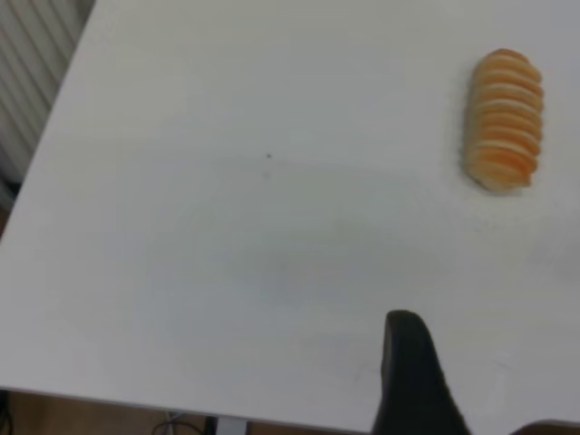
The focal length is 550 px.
Farther one, point column 370, row 79 or point column 16, row 250?
point column 370, row 79
Now find how far point column 20, row 314 is from point column 512, row 195. Measure in centimeters. Just the number.
42.1
22 centimetres: is point column 20, row 314 farther than that from the camera? True or false?
True.
